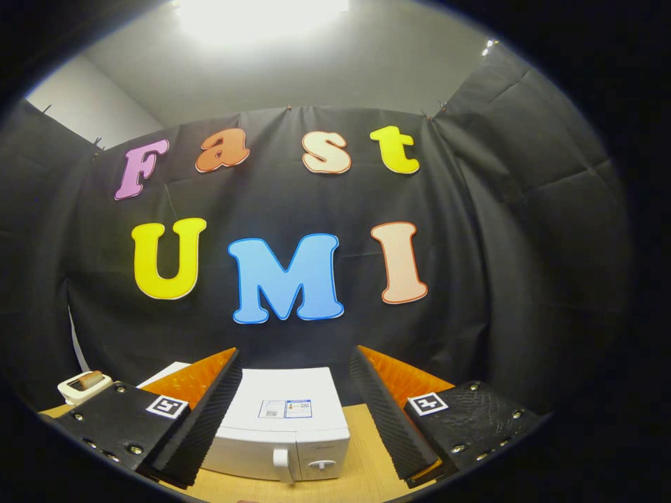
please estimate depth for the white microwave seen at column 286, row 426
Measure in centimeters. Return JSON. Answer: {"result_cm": 24.0}
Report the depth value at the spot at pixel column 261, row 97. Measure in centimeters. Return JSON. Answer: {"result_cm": 162.2}
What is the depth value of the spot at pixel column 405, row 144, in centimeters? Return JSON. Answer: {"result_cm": 86.1}
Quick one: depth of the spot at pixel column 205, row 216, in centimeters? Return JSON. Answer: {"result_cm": 67.0}
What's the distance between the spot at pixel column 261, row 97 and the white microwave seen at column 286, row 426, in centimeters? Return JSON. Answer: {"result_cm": 250.5}
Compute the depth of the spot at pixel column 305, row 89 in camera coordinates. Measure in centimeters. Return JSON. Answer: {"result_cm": 159.4}
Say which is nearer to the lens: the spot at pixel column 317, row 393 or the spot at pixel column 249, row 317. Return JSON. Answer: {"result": "spot at pixel column 317, row 393"}
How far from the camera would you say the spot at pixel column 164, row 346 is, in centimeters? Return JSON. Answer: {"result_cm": 55.4}
